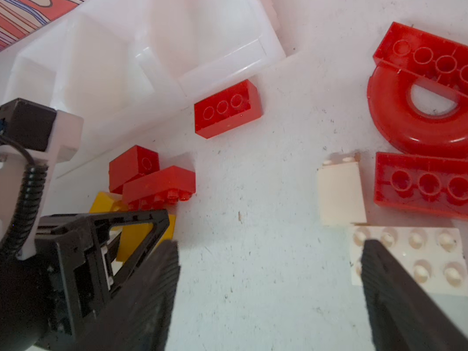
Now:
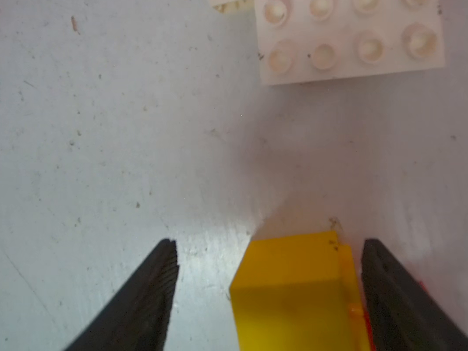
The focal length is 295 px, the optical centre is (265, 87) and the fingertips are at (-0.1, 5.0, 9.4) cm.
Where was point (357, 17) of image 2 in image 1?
[411, 249]
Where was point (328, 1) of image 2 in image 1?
[392, 237]
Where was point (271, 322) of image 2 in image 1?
out of view
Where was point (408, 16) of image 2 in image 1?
[444, 255]
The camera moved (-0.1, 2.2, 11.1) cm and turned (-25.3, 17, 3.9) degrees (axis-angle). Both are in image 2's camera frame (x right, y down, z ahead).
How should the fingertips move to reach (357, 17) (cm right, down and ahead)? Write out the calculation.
In image 1: (411, 249)
Lens distortion: small, but non-square pixels can throw off triangulation
Estimated depth ≈ 10.3 cm
Right of the camera = (x − centre x) × depth / focal length = (357 − 265) × 10.3 / 295 = 3.2 cm
Down from the camera = (y − centre y) × depth / focal length = (17 − 87) × 10.3 / 295 = -2.4 cm
From the fingertips = (right, down, depth) − fingertips = (3.2, -2.4, 10.3) − (-0.1, 5.0, 9.4) = (3.3, -7.4, 0.9) cm
Would the fingertips close on that exact spot? no
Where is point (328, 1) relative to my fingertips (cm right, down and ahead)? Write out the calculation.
In image 1: (392, 237)
Lens distortion: small, but non-square pixels can throw off triangulation
Estimated depth ≈ 10.3 cm
Right of the camera ≈ 2.2 cm
Down from the camera ≈ -2.8 cm
From the fingertips = (right, down, depth) − fingertips = (2.2, -2.8, 10.3) − (-0.1, 5.0, 9.4) = (2.3, -7.8, 0.9) cm
Would the fingertips close on that exact spot? no
